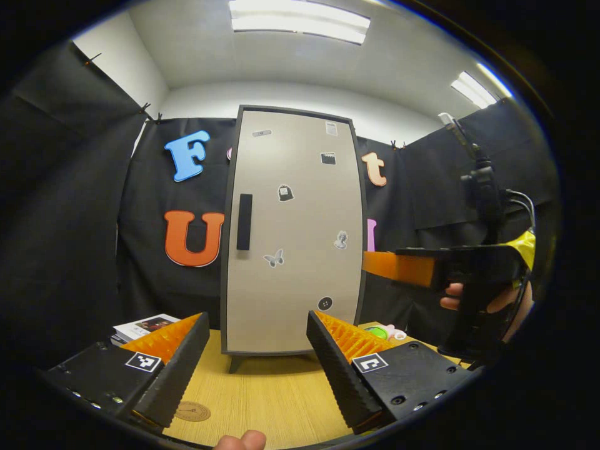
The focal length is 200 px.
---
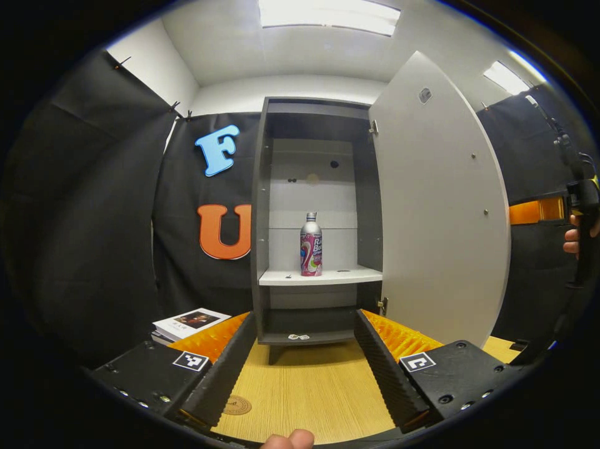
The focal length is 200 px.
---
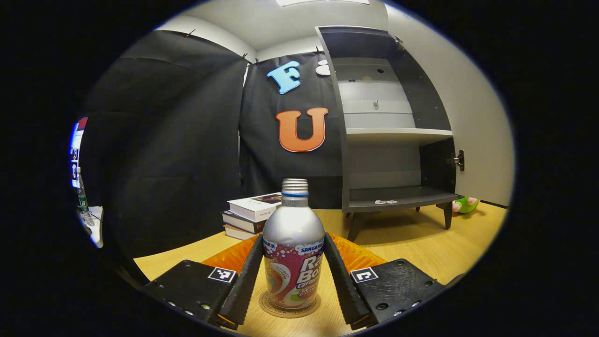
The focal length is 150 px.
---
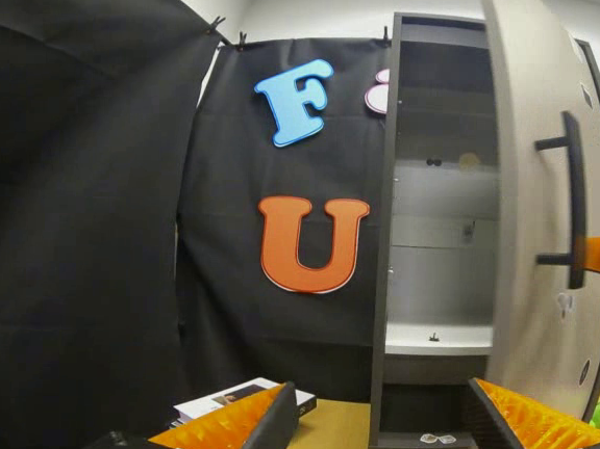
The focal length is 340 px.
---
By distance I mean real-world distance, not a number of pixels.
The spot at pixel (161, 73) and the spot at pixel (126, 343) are 85 cm apart.
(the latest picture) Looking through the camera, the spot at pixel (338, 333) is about 81 cm away.
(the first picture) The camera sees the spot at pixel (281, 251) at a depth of 47 cm.
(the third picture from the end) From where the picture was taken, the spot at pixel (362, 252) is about 67 cm away.
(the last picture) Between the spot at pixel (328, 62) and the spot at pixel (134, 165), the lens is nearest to the spot at pixel (134, 165).
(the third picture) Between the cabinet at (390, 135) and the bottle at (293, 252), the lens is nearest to the bottle.
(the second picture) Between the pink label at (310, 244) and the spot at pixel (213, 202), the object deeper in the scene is the spot at pixel (213, 202).
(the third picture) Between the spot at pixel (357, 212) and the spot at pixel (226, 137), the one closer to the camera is the spot at pixel (357, 212).
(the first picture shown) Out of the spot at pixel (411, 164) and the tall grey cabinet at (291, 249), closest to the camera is the tall grey cabinet at (291, 249).
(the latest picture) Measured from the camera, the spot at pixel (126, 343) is 76 cm away.
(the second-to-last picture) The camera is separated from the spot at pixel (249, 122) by 85 cm.
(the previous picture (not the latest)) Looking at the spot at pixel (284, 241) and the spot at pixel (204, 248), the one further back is the spot at pixel (204, 248).
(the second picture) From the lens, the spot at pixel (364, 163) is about 63 cm away.
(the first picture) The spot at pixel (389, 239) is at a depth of 110 cm.
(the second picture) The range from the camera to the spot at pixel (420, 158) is 33 cm.
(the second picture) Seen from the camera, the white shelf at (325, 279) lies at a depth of 46 cm.
